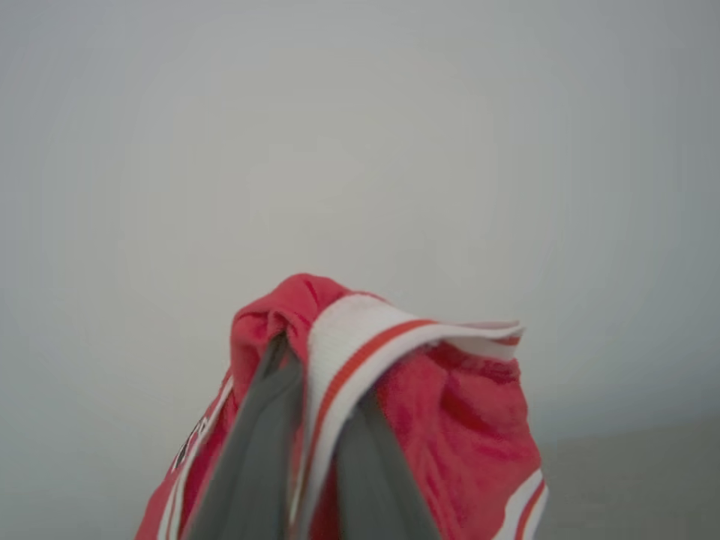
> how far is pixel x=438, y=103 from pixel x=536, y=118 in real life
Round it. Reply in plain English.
The distance is about 0.12 m.
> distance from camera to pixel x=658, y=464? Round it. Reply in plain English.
Around 0.48 m.
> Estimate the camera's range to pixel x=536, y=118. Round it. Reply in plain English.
Somewhere near 0.45 m.
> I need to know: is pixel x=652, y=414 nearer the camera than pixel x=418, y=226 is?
No.
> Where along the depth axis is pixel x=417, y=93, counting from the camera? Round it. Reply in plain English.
0.43 m from the camera.
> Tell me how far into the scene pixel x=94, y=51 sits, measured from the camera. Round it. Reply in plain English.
It's 0.35 m away.
